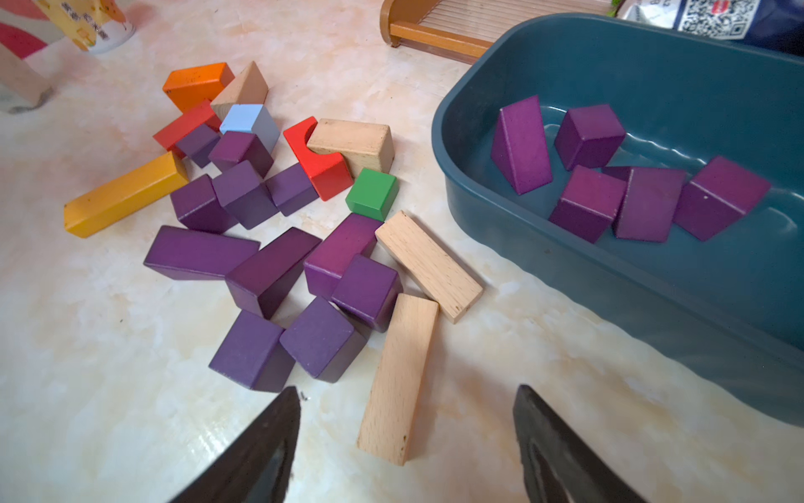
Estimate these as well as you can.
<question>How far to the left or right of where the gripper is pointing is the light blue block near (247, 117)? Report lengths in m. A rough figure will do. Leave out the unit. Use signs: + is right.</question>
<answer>-0.13</answer>
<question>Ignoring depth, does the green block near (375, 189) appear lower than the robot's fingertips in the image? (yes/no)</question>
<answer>no</answer>
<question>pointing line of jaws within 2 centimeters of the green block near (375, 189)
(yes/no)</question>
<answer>no</answer>
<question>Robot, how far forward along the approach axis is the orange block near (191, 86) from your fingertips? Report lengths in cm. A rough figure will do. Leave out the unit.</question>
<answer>24</answer>
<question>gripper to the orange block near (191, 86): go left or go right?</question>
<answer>left</answer>
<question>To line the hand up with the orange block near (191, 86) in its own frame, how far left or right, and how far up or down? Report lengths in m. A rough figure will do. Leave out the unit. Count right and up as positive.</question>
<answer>-0.21, 0.09</answer>
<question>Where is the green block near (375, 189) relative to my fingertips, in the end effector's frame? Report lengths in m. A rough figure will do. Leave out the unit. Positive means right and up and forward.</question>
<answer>-0.02, 0.03, 0.14</answer>
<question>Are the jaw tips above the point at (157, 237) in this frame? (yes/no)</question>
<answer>no</answer>
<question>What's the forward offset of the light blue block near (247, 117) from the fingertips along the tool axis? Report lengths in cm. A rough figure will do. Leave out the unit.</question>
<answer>19</answer>
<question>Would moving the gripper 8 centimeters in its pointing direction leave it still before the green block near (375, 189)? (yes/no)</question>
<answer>yes</answer>
